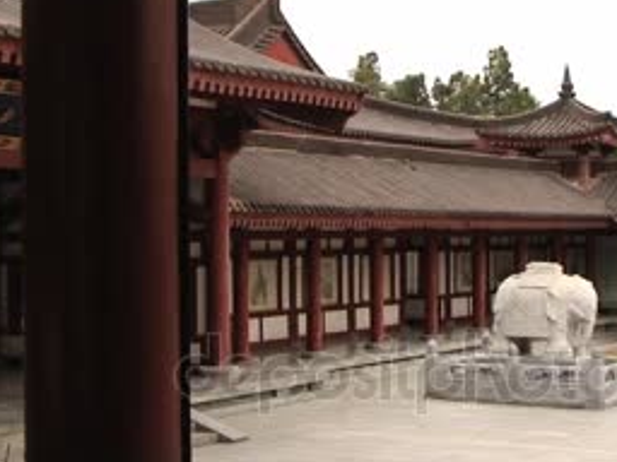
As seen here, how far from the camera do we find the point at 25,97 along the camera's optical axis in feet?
18.5

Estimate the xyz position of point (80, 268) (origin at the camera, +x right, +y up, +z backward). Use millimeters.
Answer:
(-912, -150, -5517)

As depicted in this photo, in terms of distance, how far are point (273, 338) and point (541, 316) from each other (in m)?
5.64

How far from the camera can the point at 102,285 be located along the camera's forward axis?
552 cm

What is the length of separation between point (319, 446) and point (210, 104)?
535 cm

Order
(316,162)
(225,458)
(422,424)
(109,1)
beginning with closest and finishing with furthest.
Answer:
(109,1), (225,458), (422,424), (316,162)

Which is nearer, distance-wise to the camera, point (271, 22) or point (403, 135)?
point (271, 22)

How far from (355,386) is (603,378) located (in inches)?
170

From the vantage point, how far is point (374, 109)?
41696 millimetres

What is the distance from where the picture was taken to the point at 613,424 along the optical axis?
1796 centimetres

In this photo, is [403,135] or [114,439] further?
[403,135]

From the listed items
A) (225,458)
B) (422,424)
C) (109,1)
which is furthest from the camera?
(422,424)

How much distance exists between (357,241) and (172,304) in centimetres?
2198

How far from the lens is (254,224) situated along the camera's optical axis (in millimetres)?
21378

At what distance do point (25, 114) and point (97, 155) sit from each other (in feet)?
1.28

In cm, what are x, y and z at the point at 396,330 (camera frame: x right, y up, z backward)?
(190, -217, -2920)

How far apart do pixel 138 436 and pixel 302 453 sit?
10086 millimetres

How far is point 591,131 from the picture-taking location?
35.7 m

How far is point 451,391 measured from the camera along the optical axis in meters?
20.8

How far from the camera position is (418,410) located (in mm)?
19512

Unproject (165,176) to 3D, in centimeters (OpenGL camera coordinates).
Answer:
(-59, 23, -567)

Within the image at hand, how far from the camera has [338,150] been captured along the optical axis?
93.4 feet

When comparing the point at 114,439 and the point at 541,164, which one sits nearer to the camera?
the point at 114,439
